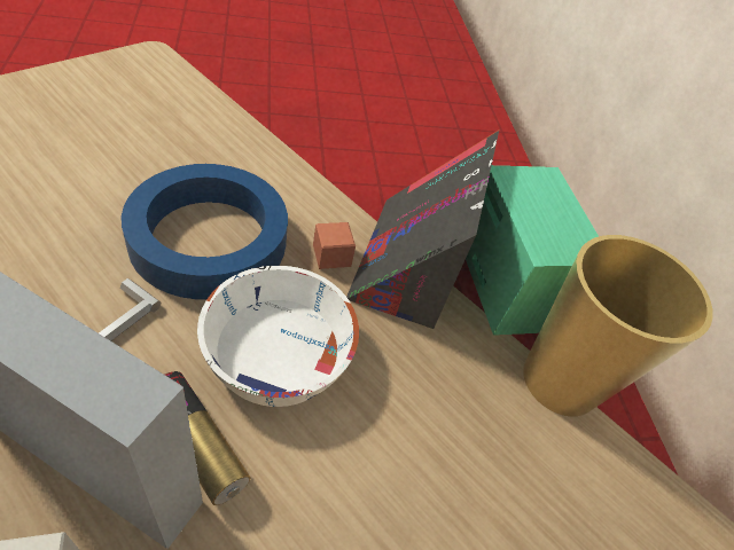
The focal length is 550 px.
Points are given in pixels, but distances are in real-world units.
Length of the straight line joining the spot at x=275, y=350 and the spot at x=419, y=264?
100 millimetres.
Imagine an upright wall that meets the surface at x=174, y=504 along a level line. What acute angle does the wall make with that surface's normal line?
90 degrees.
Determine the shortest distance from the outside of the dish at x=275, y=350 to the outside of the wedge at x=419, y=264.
21 millimetres.
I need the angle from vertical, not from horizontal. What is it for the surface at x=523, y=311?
0 degrees.
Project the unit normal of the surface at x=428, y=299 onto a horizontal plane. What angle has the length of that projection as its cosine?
0 degrees.
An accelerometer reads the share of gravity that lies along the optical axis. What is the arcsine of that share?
48 degrees.
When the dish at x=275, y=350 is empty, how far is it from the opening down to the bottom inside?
23 millimetres.
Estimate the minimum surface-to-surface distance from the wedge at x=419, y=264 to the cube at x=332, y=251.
5 millimetres.
